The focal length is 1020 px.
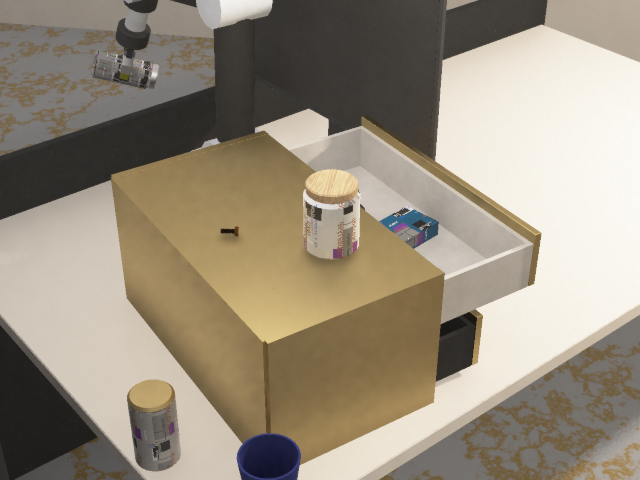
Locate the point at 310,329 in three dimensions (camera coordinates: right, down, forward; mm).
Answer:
(-12, 117, 1331)

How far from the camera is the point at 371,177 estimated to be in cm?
187.1

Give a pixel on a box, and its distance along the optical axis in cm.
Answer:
(411, 226), 168.4 cm

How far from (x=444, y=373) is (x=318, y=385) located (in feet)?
0.896

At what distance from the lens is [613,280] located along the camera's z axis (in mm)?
1829

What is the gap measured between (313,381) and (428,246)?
0.397 meters

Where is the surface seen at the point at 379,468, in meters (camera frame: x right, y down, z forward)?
(0.085, 0.328, 1.459)

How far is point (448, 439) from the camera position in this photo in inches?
95.53

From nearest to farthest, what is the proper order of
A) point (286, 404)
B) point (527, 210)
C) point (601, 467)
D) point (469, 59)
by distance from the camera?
point (286, 404), point (527, 210), point (601, 467), point (469, 59)

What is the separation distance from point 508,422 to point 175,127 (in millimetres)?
1071

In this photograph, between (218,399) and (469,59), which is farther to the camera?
(469,59)

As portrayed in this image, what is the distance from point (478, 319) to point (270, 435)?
0.393m

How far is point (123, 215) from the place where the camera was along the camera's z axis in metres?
1.652

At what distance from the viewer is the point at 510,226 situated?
1.586 m

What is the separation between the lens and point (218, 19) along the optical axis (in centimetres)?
175.4

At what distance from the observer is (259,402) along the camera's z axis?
1.380 meters

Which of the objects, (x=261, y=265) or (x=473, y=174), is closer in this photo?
(x=261, y=265)

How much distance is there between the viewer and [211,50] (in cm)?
433.5
